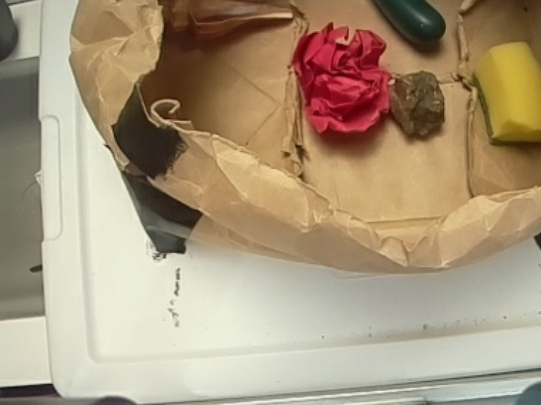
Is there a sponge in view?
Yes.

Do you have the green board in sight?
No.

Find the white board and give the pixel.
368,310

